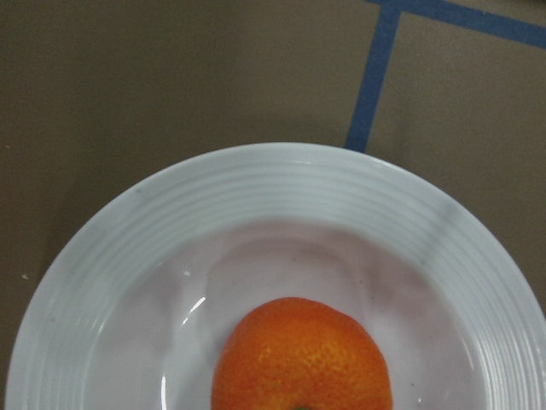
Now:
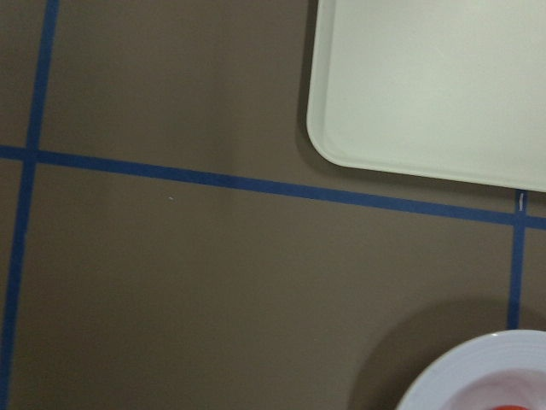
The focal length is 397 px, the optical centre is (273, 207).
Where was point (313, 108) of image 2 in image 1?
out of view
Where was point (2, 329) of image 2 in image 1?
out of view
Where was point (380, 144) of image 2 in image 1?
out of view
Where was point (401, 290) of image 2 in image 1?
[162, 86]
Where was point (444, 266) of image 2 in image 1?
[245, 57]
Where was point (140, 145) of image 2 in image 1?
out of view
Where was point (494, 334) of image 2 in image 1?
[268, 145]
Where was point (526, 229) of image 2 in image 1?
[403, 12]
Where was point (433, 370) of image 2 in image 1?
[140, 193]
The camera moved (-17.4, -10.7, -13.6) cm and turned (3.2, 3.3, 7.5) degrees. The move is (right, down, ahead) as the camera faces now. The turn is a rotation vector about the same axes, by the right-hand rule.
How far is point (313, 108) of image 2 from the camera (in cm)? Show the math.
Same point in image 1: out of view, so can't triangulate
Depth by eye: about 31.3 cm
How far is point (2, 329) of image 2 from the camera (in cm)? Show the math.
Same point in image 1: out of view, so can't triangulate
Depth by eye: about 30.4 cm
